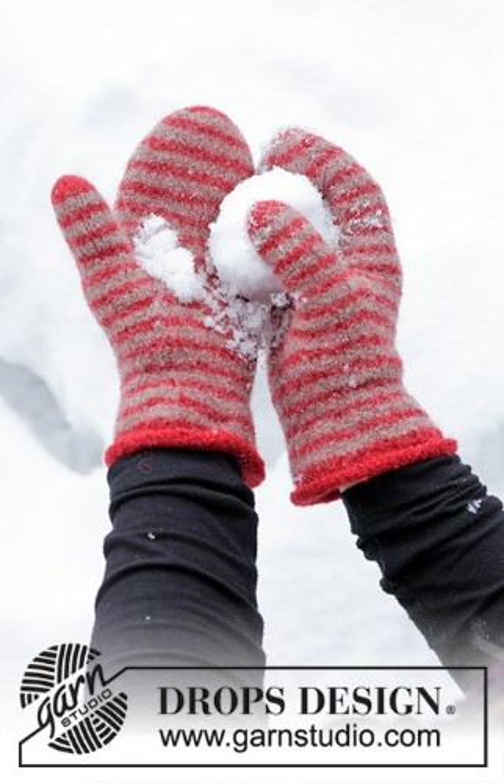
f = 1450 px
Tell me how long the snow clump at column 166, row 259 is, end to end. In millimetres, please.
72 millimetres
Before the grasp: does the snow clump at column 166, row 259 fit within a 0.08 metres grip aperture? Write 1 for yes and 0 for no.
1
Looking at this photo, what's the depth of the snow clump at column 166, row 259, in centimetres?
112.0 centimetres
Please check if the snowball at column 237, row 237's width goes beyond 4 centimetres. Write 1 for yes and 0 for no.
1
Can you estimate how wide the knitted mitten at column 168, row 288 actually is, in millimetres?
100 millimetres
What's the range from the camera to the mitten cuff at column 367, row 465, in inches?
39.9 inches
